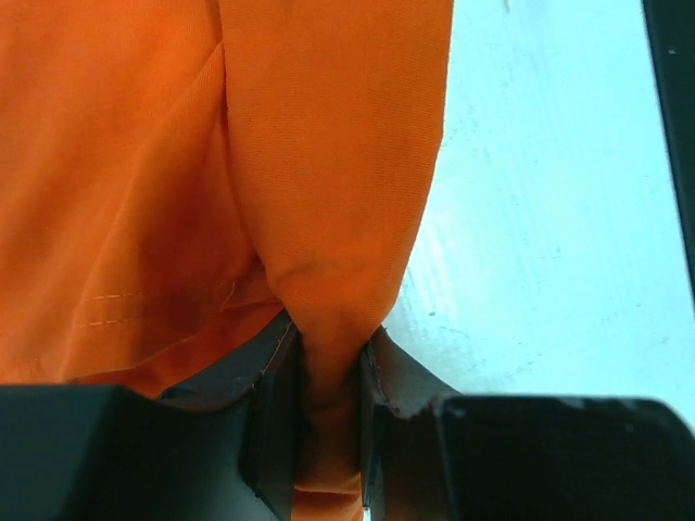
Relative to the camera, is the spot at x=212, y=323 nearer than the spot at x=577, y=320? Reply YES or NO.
YES

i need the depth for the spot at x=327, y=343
4.6 inches

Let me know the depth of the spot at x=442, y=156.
6.5 inches

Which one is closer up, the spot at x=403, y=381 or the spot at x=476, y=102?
the spot at x=403, y=381

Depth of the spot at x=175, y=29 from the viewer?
4.8 inches

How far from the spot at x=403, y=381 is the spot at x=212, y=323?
3.3 inches

